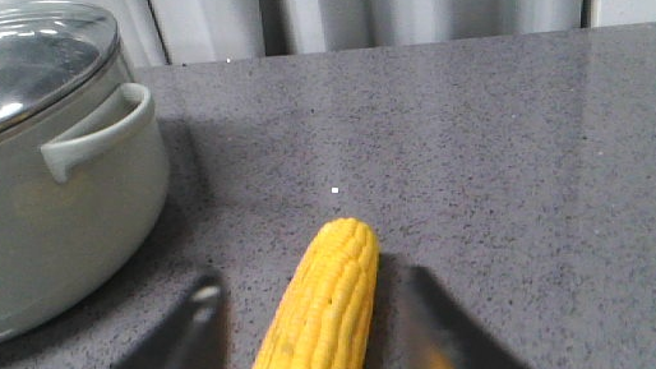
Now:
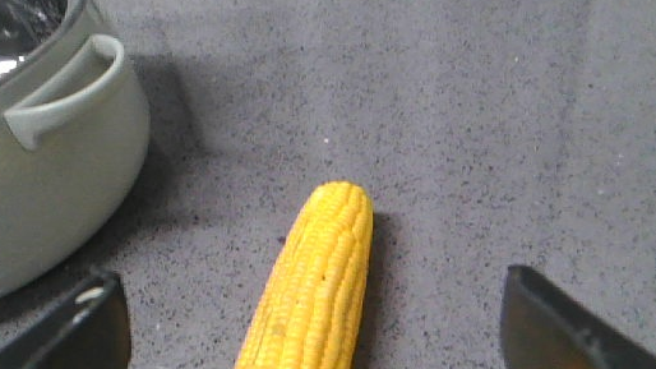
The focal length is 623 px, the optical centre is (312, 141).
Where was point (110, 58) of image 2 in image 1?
[136, 102]
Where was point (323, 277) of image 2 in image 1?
[330, 301]
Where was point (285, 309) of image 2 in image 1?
[293, 329]
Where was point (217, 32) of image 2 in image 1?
[233, 99]
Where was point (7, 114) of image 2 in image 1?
[42, 147]
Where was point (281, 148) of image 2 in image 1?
[292, 198]
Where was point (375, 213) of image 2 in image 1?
[382, 253]
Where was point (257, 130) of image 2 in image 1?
[269, 182]
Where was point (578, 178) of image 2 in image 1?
[576, 219]
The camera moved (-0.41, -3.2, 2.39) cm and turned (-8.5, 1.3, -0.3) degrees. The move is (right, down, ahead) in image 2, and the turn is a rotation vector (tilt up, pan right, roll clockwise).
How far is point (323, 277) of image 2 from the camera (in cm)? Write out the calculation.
Match in image 1: (330, 301)
Lens distortion: small
With the camera's turn undone = (330, 301) rotated by (8.5, -1.3, 0.3) degrees = (315, 205)
Disparity in y = 205 - 277 = -72 px
Pixels from centre = 205 - 141 = 64 px
Depth = (focal length · move down - pixels from centre · move ahead) / disparity = (623 · (-3.2) - 64 · 2.39) / (-72) = (-1993.6 - 152.96) / (-72) = -2146.56 / (-72) = 29.8 cm
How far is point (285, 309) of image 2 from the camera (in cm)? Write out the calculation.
Match in image 1: (293, 329)
Lens distortion: small
With the camera's turn undone = (293, 329) rotated by (8.5, -1.3, 0.3) degrees = (279, 232)
Disparity in y = 232 - 309 = -77 px
Pixels from centre = 232 - 141 = 91 px
Depth = (focal length · move down - pixels from centre · move ahead) / disparity = (623 · (-3.2) - 91 · 2.39) / (-77) = (-1993.6 - 217.49) / (-77) = -2211.09 / (-77) = 28.7 cm
